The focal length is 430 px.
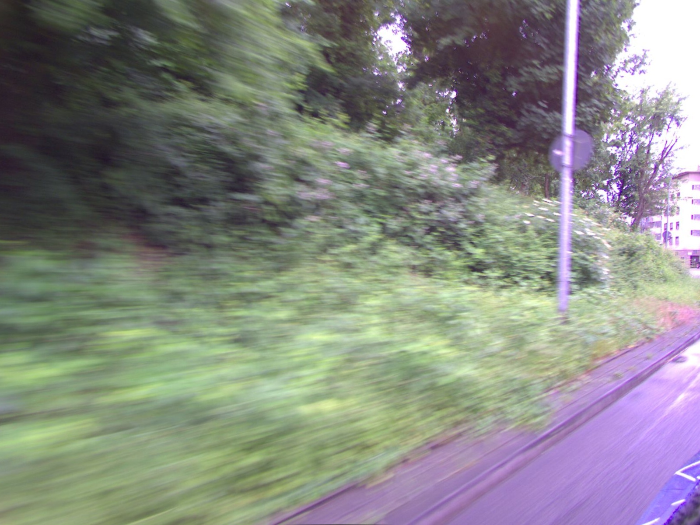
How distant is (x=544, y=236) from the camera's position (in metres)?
9.89

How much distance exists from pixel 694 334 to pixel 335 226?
727 cm

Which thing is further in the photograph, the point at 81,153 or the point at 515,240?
the point at 515,240

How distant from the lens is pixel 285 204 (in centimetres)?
734

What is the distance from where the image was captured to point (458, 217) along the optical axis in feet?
30.4

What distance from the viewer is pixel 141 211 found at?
6.33 meters

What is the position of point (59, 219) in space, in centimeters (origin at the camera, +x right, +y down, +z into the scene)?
(-323, -46, 476)

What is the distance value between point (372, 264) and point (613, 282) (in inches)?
278

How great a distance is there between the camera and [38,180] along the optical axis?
5.06 m

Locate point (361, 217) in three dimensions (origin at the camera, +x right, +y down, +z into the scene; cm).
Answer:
(21, -81, 819)

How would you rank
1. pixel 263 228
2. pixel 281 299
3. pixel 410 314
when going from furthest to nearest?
pixel 263 228, pixel 410 314, pixel 281 299

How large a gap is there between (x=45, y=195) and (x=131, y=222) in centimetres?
111

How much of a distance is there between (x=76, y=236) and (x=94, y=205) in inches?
33.1

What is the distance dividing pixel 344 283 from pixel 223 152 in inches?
122

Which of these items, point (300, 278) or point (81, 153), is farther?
point (81, 153)

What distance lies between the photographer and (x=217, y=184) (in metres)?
6.78

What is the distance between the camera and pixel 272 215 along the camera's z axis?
6.82 m

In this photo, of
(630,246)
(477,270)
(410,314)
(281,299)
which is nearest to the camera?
(281,299)

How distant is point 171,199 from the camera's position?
6.54 meters

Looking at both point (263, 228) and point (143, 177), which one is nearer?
point (143, 177)

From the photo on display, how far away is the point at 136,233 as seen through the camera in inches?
233

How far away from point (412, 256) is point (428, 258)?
1207mm

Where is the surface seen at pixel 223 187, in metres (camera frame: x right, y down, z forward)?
(-2.00, -1.13, 6.79)
